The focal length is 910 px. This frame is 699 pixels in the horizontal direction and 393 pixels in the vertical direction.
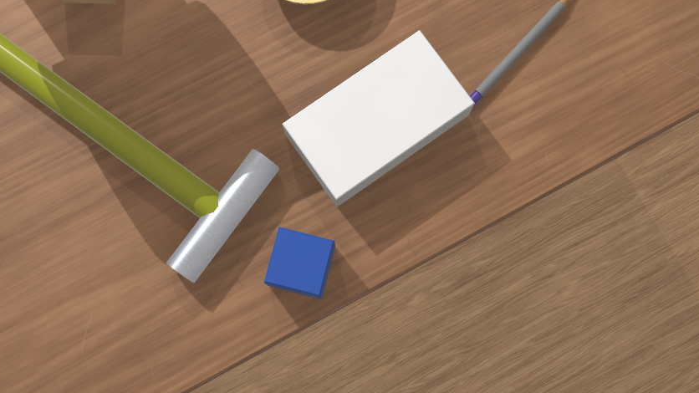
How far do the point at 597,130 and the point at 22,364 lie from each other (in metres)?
0.487

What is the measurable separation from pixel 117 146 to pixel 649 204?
112.0cm

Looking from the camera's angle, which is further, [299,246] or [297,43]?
[297,43]

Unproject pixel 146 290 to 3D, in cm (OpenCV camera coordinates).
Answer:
(-15.8, 7.3, 70.6)

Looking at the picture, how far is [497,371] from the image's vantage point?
5.008ft

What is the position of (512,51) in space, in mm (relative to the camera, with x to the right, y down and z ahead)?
(131, -117, 730)

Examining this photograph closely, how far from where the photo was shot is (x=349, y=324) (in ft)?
5.047

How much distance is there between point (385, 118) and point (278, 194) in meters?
0.106

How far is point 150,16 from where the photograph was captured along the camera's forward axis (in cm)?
74.2

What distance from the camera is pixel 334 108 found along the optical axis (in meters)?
0.690

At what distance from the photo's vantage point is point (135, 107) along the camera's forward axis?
72.9cm

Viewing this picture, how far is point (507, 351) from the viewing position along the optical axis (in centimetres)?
153.2

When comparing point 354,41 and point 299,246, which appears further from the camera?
point 354,41

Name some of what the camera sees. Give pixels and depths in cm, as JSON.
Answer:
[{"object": "box", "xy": [378, 118], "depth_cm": 68.8}, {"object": "hammer", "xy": [137, 152], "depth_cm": 69.7}, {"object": "block", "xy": [300, 262], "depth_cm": 66.7}, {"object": "pen", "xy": [520, 48], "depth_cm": 72.9}]

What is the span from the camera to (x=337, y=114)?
0.689m

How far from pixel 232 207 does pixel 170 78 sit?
0.126 m

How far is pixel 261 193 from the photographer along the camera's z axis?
0.704m
